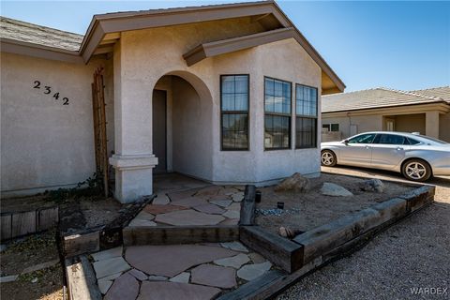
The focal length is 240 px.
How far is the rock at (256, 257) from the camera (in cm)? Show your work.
Opposite edges: (248, 253), (264, 261)
Physical span ≈ 20.9 cm
Span in the image = √((264 - 248)² + (261 - 253)²) = 18 px
Distance from the camera = focal length · physical span / span in the image = 240 · 20.9 / 18 = 278.7 cm
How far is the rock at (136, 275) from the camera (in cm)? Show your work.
Opposite edges: (130, 269), (146, 280)
Physical span ≈ 19.7 cm
Span in the image = √((146 - 130)² + (280 - 269)²) = 19 px
Distance from the camera = focal length · physical span / span in the image = 240 · 19.7 / 19 = 248.8 cm
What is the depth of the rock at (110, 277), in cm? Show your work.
Opposite edges: (97, 280), (123, 272)
Physical span ≈ 27.1 cm
Span in the image = √((123 - 97)² + (280 - 272)²) = 27 px
Distance from the camera = focal length · physical span / span in the image = 240 · 27.1 / 27 = 240.9 cm
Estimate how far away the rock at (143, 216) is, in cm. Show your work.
Opposite edges: (136, 215), (154, 217)
Physical span ≈ 26.5 cm
Span in the image = √((154 - 136)² + (217 - 215)²) = 18 px
Distance from the camera = focal length · physical span / span in the image = 240 · 26.5 / 18 = 353.3 cm
